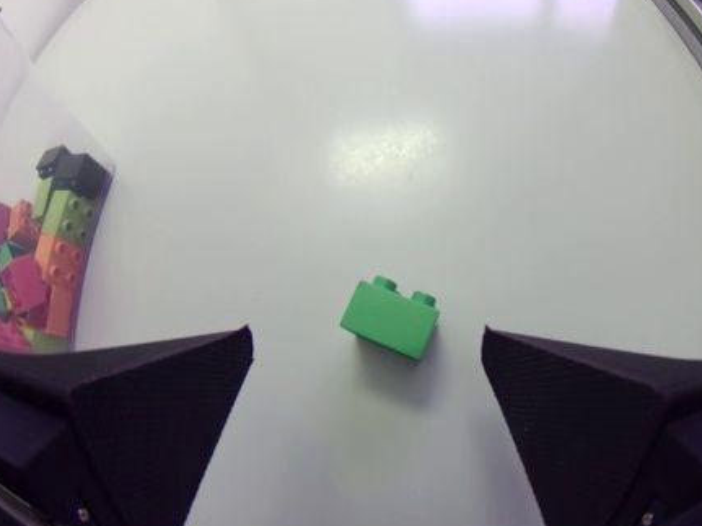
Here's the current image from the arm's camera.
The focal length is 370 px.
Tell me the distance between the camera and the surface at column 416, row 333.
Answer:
12.8 cm.
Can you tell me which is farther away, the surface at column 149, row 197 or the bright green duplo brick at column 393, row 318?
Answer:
The surface at column 149, row 197.
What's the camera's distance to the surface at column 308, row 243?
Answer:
18.0 cm.
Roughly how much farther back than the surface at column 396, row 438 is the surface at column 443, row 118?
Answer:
4.0 cm.
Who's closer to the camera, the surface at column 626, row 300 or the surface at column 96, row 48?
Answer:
The surface at column 626, row 300.
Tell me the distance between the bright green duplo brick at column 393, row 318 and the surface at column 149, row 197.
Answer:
18.0 cm.
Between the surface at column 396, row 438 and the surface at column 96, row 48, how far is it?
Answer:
51.6 cm.
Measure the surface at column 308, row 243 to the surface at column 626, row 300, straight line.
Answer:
15.8 cm.
